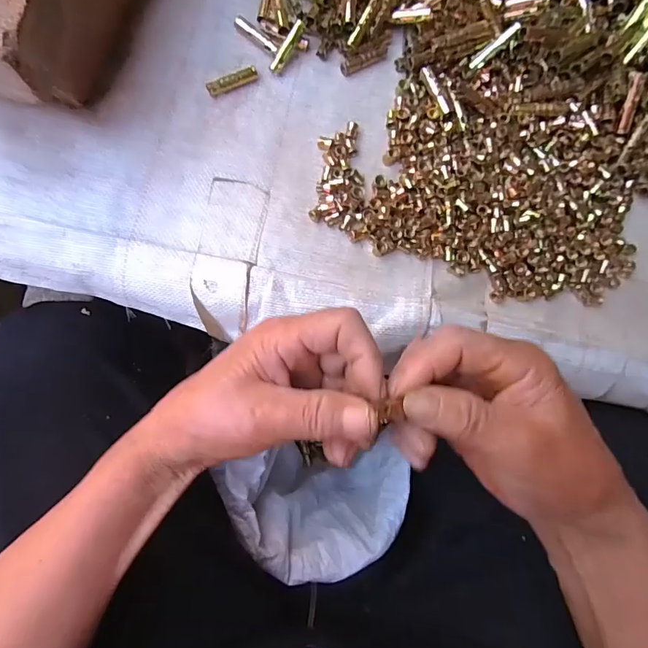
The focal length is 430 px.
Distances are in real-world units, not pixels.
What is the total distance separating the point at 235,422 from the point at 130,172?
0.661ft

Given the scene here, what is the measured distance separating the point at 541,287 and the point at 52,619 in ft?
1.204

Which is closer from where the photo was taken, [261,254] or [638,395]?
[261,254]

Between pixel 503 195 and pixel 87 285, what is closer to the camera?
pixel 87 285

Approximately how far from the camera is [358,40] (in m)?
0.320

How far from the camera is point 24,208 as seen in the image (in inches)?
10.75

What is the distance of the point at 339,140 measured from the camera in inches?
12.47

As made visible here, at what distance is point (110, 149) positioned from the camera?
0.288 metres

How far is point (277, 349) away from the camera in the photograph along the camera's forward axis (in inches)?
8.25

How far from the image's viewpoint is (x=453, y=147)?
1.066 feet

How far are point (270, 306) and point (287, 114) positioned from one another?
0.151 meters

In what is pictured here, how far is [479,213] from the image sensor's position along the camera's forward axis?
320 mm

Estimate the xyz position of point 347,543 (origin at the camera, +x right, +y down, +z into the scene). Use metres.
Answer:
(0.022, 0.226, 0.453)

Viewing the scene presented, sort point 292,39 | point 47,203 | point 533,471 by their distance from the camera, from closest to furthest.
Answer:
point 533,471 → point 47,203 → point 292,39

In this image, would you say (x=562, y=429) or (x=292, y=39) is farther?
(x=292, y=39)

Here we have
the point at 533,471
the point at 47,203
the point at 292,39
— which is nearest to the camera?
the point at 533,471

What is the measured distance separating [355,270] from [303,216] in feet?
0.182

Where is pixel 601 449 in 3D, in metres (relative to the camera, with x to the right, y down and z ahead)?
(0.129, 0.059, 0.215)

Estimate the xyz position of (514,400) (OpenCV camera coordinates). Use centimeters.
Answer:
(9.0, 3.7, 21.6)

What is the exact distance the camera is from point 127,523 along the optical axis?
0.230 m

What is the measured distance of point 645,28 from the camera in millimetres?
327

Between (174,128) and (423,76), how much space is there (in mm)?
192

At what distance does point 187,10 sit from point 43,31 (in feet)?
0.461
